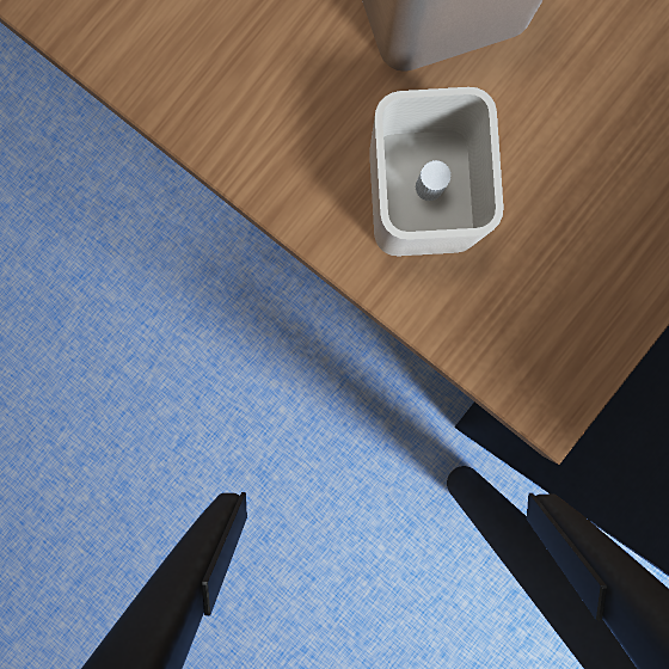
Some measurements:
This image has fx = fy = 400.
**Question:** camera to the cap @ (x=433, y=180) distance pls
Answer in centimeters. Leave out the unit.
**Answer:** 30.5

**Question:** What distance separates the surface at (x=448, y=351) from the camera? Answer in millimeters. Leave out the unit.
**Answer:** 325

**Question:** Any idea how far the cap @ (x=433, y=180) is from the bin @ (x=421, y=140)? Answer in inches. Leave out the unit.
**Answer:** 1.9

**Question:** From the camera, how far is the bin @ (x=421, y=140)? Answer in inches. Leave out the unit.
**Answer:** 12.9

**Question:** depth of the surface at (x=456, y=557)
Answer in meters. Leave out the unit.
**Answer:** 1.040

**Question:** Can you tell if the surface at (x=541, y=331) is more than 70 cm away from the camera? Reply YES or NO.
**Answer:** NO.

